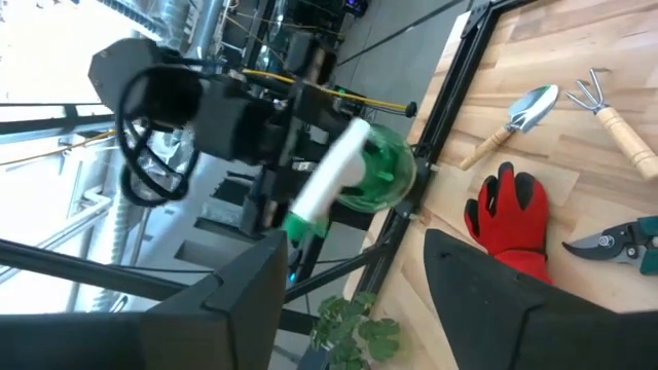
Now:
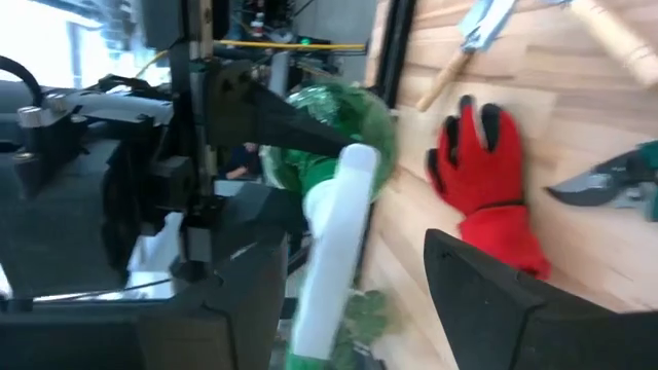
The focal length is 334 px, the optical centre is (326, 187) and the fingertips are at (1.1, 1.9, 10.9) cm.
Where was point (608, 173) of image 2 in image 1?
[611, 235]
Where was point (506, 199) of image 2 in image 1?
[529, 247]
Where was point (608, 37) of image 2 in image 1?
[620, 140]
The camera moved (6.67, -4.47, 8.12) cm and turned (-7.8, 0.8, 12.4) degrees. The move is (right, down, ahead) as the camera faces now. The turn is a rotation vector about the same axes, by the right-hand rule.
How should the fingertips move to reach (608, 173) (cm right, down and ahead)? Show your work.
Match in image 1: (611, 235)
Lens distortion: small
With the camera's turn undone = (611, 235) rotated by (7.8, -0.8, -12.4) degrees = (602, 128)
Shift in y = 128 - 173 = -45 px
Pixels from centre = 128 - 187 = -59 px
Depth = (focal length * move down - pixels from centre * move ahead) / shift = (334 * (-4.47) - (-59) * 8.12) / (-45) = (-1492.98 - (-479.08)) / (-45) = -1013.9 / (-45) = 22.5 cm
Right of the camera ~ 19.3 cm
Down from the camera ~ -1.0 cm
Offset = (right, down, depth) - fingertips = (19.3, -1.0, 22.5) - (1.1, 1.9, 10.9) = (18.2, -2.9, 11.6) cm
If I closed now, would that point be between the fingertips? no
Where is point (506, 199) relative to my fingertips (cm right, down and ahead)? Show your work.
Match in image 1: (529, 247)
Lens distortion: small
With the camera's turn undone = (529, 247) rotated by (7.8, -0.8, -12.4) degrees = (525, 157)
Shift in y = 157 - 199 = -42 px
Pixels from centre = 157 - 187 = -30 px
Depth = (focal length * move down - pixels from centre * move ahead) / shift = (334 * (-4.47) - (-30) * 8.12) / (-42) = (-1492.98 - (-243.6)) / (-42) = -1249.38 / (-42) = 29.7 cm
Right of the camera = (x - centre x) * depth / focal length = (506 - 326) * 29.7 / 334 = 16.0 cm
Down from the camera = (y - centre y) * depth / focal length = (199 - 187) * 29.7 / 334 = 1.1 cm
Offset = (right, down, depth) - fingertips = (16.0, 1.1, 29.7) - (1.1, 1.9, 10.9) = (14.9, -0.8, 18.8) cm
If I closed now, would that point be between the fingertips? no
